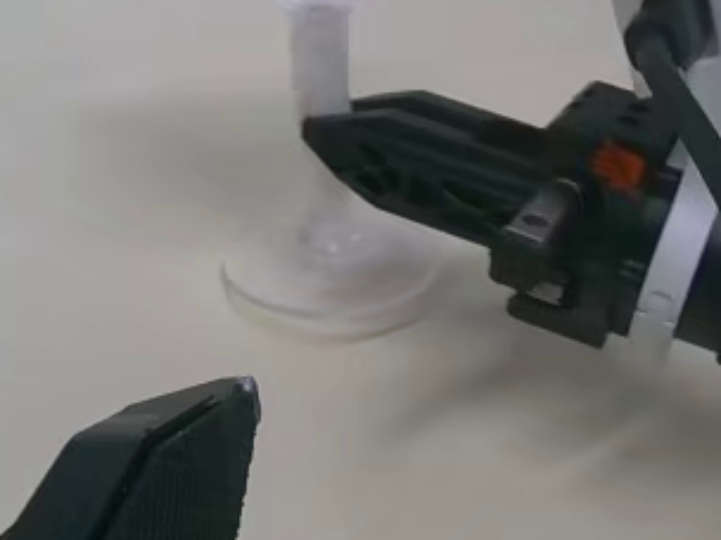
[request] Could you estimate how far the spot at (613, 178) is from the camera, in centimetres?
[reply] 21.7cm
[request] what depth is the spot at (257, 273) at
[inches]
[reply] 11.4in
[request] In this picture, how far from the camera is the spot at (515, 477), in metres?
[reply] 0.249m
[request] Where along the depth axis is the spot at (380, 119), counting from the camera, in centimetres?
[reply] 24.9cm
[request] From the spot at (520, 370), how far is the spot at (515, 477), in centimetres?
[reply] 4.2cm
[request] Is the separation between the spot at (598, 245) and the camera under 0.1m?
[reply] no
